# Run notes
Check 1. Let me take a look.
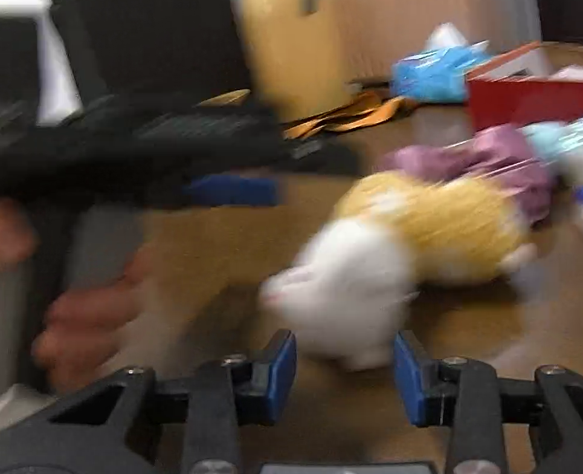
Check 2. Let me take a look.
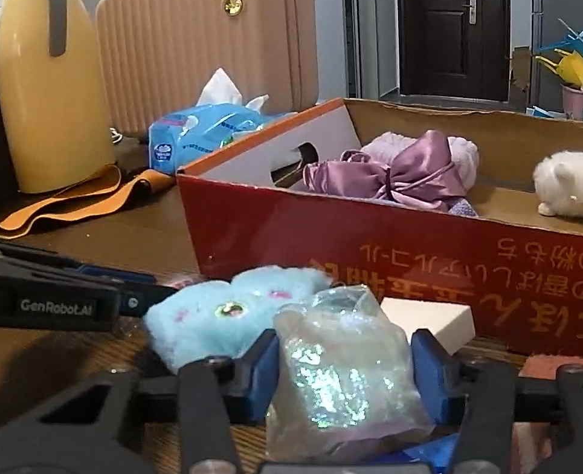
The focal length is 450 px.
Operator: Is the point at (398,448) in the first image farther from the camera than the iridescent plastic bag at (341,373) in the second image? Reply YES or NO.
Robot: YES.
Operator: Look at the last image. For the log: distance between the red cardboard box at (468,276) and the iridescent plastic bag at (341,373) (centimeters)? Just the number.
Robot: 9.3
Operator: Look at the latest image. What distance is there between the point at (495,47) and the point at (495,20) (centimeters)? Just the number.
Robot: 28.5
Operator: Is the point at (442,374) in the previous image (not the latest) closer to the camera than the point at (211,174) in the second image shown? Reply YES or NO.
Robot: YES.
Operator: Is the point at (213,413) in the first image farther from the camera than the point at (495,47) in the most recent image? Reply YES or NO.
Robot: NO.
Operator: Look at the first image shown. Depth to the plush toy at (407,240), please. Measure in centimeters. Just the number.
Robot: 20.4
